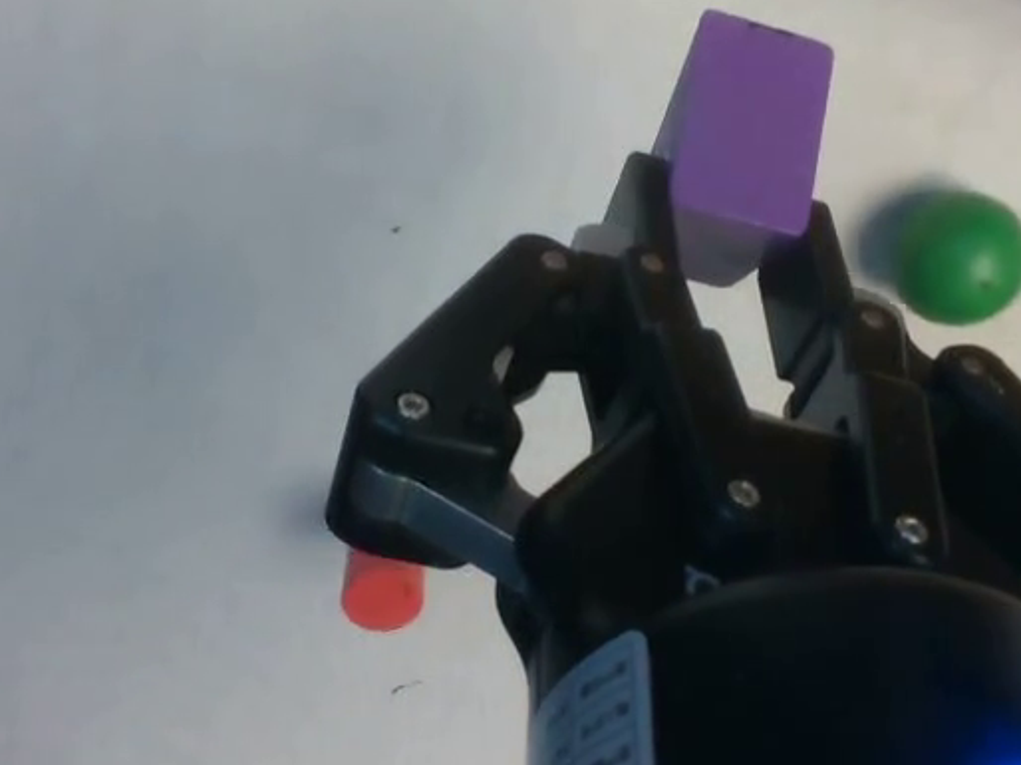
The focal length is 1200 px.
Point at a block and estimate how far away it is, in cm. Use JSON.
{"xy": [749, 130], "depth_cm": 21.6}
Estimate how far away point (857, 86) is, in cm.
37.8
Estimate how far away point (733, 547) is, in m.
0.137
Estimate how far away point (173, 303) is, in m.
0.414
